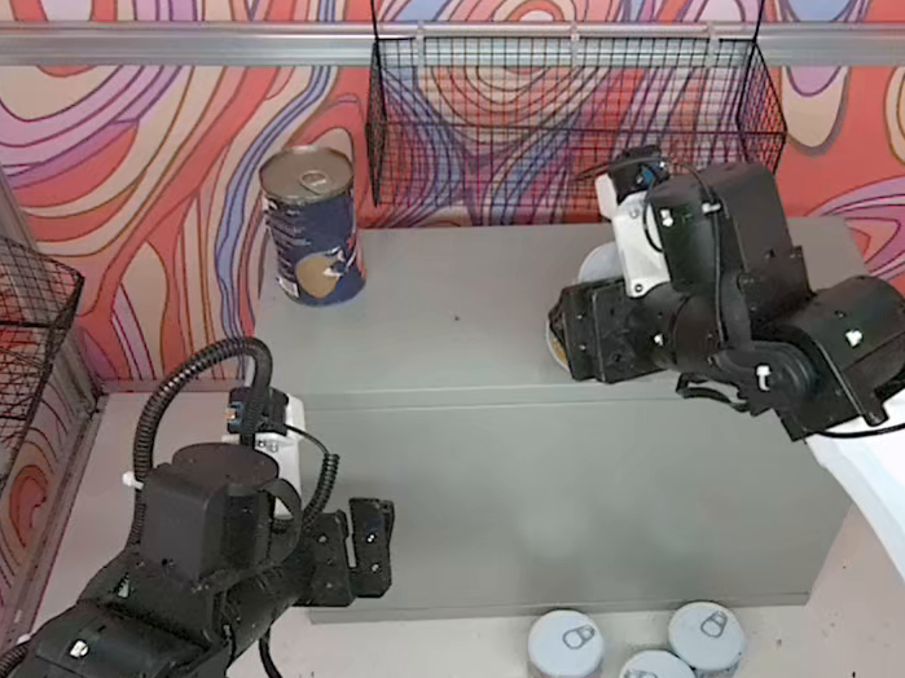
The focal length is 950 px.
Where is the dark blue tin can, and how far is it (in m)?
(308, 190), 0.734 m
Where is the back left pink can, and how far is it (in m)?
(566, 647), 0.929 m
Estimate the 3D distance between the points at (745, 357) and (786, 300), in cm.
5.6
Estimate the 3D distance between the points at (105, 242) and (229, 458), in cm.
71.1
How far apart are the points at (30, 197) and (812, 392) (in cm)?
92.1
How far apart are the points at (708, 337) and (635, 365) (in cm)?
10.0
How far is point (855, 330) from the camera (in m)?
0.487
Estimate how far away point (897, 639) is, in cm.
100.4
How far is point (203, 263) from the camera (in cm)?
113.3
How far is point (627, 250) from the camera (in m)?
0.630
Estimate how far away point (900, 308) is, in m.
0.500
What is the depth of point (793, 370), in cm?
48.2
